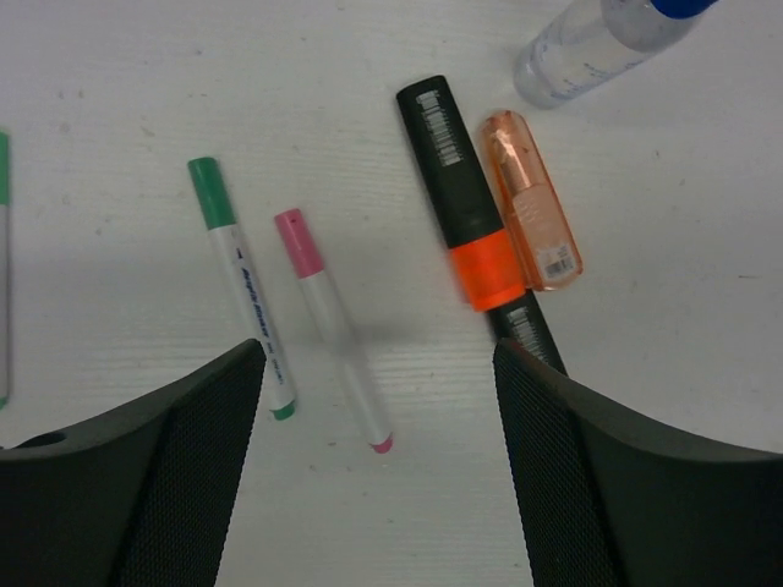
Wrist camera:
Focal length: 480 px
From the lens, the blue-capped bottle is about 15.6 centimetres away.
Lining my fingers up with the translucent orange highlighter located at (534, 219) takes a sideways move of 7.0 centimetres to the right.
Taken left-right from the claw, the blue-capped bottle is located 7.5 centimetres to the right.
